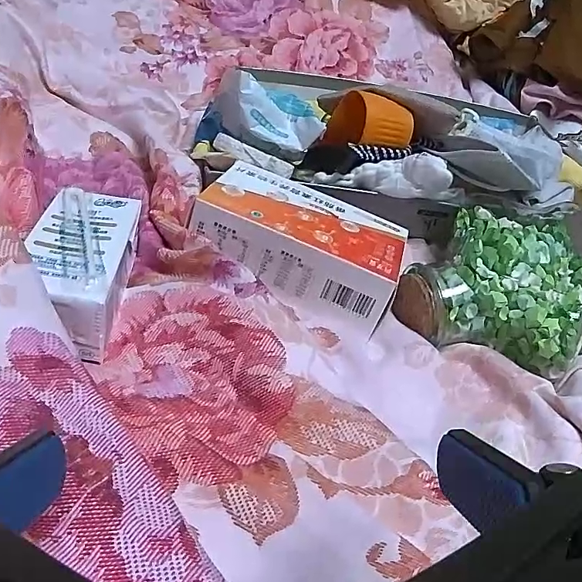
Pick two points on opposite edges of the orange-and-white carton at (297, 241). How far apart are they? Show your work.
True span ≈ 12.4 cm
Opposite edges: (201, 194), (395, 289)
Span in pixels = sqrt((395 - 201)^2 + (289 - 194)^2) = 216 px
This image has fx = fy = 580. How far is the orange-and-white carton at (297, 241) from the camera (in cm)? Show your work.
Depth = focal length * true span / span in pixels = 580 * 12.4 / 216 = 33.3 cm
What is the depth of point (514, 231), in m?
0.368
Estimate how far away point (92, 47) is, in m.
0.562
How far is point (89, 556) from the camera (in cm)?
15.7
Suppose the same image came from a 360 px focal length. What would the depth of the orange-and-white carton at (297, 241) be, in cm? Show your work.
Depth = focal length * true span / span in pixels = 360 * 12.4 / 216 = 20.7 cm
